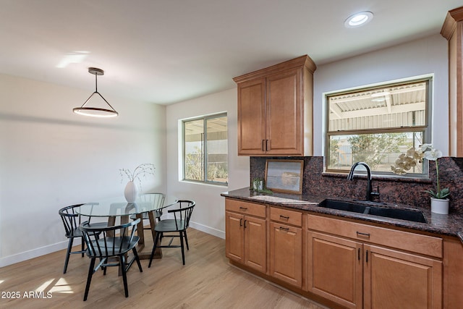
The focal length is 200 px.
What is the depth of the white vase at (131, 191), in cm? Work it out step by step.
Edge pixels: (130, 180), (130, 202)
Real span ≈ 30.6 cm
Span in pixels = 202 - 180 = 22 px
Depth = focal length * real span / span in pixels = 200 * 30.6 / 22 = 278.2 cm
